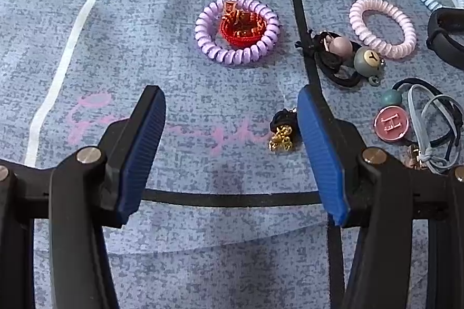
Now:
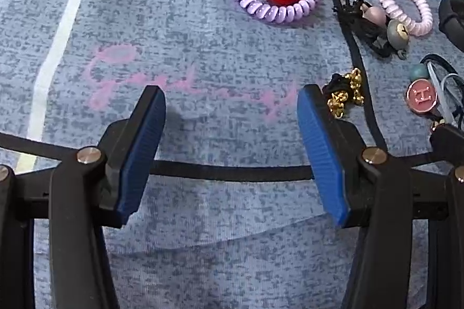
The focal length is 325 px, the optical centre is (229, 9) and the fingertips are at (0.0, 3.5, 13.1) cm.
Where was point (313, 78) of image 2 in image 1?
[267, 113]
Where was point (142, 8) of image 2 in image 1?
[119, 62]
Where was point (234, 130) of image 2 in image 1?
[179, 162]
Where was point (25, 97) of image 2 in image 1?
[24, 134]
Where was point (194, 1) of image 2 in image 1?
[162, 52]
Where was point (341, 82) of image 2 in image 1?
[287, 117]
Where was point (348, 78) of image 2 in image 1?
[293, 114]
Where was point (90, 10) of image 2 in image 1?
[77, 66]
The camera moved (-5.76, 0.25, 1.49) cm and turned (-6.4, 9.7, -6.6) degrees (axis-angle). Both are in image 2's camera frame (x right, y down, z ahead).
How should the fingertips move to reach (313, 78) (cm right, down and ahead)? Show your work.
Match in image 1: (267, 113)
Lens distortion: small
With the camera's turn undone = (267, 113) rotated by (6.4, -9.7, 6.6) degrees = (202, 74)
Parallax in x = 202 - 313 = -111 px
Pixels from centre = 202 - 229 = -27 px
Depth = (focal length * move right - pixels from centre * move ahead) / parallax = (325 * (-5.76) - (-27) * 1.49) / (-111) = (-1872 - (-40.23)) / (-111) = -1831.77 / (-111) = 16.5 cm
Right of the camera ≈ 4.4 cm
Down from the camera ≈ 3.6 cm
From the fingertips = (right, down, depth) - fingertips = (4.4, 3.6, 16.5) - (0.0, 3.5, 13.1) = (4.4, 0.1, 3.4) cm
If I closed now, would that point be between the fingertips? no
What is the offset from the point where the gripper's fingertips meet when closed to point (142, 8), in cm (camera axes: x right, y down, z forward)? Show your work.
Match in image 1: (119, 62)
Lens distortion: small
With the camera's turn undone = (119, 62) rotated by (6.4, -9.7, 6.6) degrees = (51, 11)
Parallax in x = 51 - 142 = -91 px
Pixels from centre = 51 - 229 = -178 px
Depth = (focal length * move right - pixels from centre * move ahead) / parallax = (325 * (-5.76) - (-178) * 1.49) / (-91) = (-1872 - (-265.22)) / (-91) = -1606.78 / (-91) = 17.7 cm
Right of the camera = (x - centre x) * depth / focal length = (142 - 229) * 17.7 / 325 = -4.7 cm
Down from the camera = (y - centre y) * depth / focal length = (8 - 9) * 17.7 / 325 = -0.1 cm
From the fingertips = (right, down, depth) - fingertips = (-4.7, -0.1, 17.7) - (0.0, 3.5, 13.1) = (-4.7, -3.6, 4.6) cm
If I closed now, would that point be between the fingertips? no
